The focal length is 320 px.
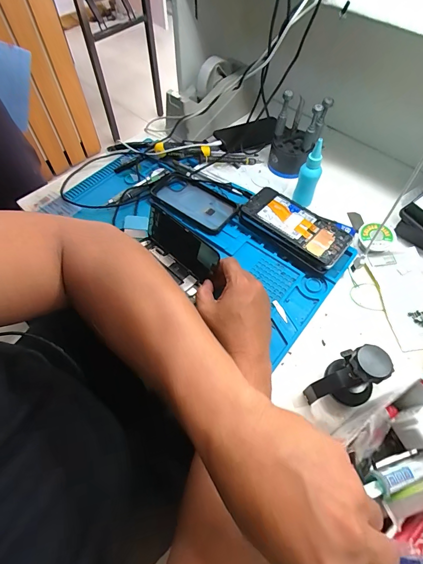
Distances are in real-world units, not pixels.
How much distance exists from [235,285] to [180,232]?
123mm

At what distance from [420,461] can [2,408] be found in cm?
38.8

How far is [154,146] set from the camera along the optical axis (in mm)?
614

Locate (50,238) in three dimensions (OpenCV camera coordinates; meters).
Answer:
(-0.147, -0.040, 0.289)

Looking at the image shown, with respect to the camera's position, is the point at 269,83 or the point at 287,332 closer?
the point at 287,332

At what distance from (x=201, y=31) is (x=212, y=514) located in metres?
0.760

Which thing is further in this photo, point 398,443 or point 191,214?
point 191,214

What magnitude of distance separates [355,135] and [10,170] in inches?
32.89

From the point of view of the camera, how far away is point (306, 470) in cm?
19.6

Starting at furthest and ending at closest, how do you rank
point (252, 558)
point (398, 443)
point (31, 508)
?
point (398, 443) → point (252, 558) → point (31, 508)

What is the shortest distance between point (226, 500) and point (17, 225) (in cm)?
27.9

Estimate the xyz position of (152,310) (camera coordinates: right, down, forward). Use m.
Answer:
(-0.047, 0.023, 0.255)

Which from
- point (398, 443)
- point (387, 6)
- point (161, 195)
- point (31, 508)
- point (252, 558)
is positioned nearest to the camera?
point (31, 508)

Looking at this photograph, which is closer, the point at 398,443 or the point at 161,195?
the point at 398,443

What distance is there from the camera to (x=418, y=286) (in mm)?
479

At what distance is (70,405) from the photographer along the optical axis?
0.390m

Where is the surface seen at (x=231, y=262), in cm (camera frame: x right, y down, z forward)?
(2.6, -2.5, 41.3)

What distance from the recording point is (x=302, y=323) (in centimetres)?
44.7

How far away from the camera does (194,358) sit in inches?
9.38

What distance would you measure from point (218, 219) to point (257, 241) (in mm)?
76

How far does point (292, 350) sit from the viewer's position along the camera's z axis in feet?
1.408

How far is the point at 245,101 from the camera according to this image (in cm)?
65.1

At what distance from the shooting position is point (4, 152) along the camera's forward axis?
81.1cm
